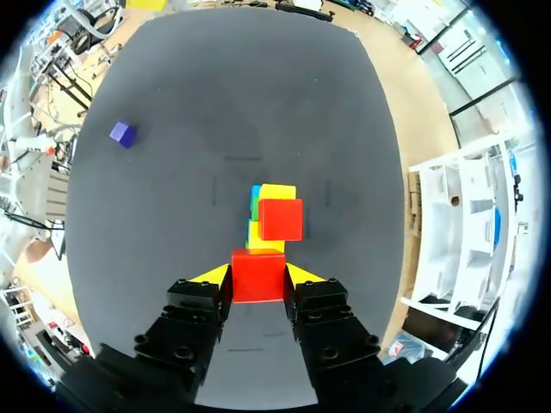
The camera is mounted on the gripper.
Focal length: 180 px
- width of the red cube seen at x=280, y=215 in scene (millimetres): 30
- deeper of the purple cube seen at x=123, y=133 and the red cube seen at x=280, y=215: purple cube
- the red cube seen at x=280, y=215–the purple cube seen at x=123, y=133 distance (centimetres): 26
